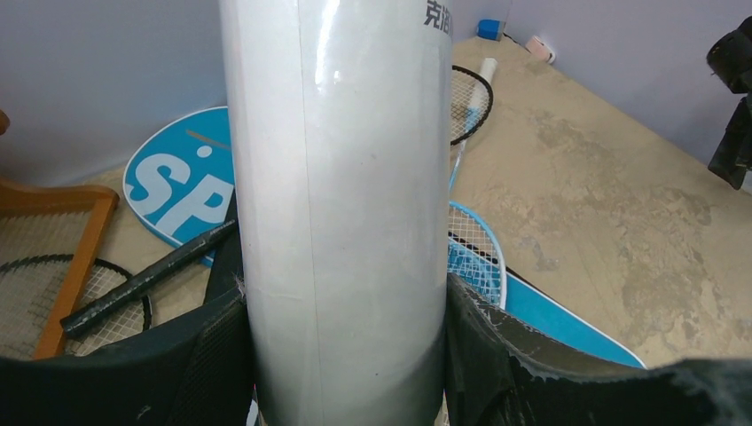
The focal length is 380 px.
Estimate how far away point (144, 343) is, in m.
0.078
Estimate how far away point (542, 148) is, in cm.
59.8
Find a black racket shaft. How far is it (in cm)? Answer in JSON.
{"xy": [129, 292], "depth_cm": 40.4}
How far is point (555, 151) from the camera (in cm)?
59.6
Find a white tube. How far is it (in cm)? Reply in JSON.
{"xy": [338, 66], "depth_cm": 8.0}
